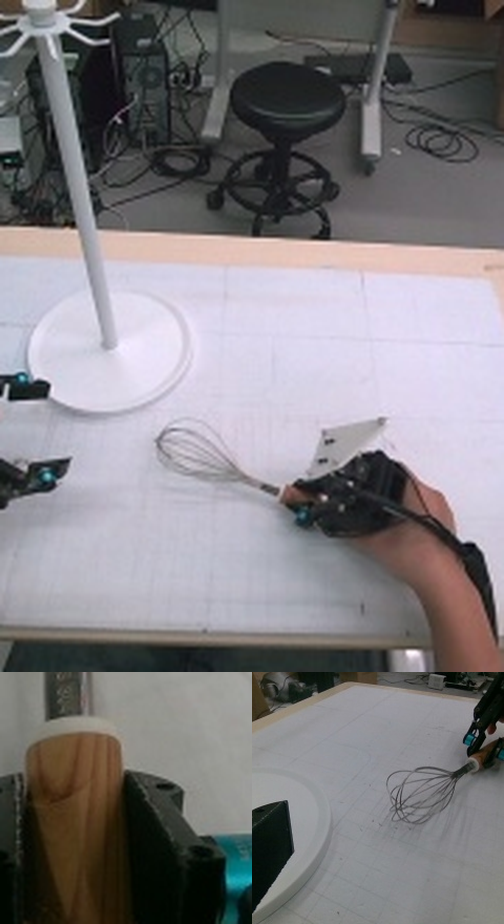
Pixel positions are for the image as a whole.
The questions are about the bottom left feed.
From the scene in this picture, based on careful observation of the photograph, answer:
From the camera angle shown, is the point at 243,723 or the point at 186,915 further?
the point at 243,723

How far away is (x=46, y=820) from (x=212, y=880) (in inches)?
1.08

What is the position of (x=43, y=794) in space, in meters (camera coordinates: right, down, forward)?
(-0.014, -0.001, 0.084)

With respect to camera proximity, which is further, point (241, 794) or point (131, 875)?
point (241, 794)

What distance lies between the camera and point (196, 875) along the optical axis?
70 mm

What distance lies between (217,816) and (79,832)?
4.8 centimetres

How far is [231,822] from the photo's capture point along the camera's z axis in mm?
121

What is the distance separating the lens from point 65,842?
8.1 centimetres

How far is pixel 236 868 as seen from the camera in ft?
0.25

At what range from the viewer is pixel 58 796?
0.08m

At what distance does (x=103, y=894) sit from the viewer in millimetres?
81

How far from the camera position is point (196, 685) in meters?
0.13

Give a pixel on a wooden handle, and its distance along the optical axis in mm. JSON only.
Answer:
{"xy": [72, 870], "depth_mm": 81}

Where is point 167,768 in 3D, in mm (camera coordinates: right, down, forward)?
(9, -7, 123)

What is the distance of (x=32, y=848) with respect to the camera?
83 millimetres

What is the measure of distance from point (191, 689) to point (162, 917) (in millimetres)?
72

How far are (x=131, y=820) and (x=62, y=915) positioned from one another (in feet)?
0.06
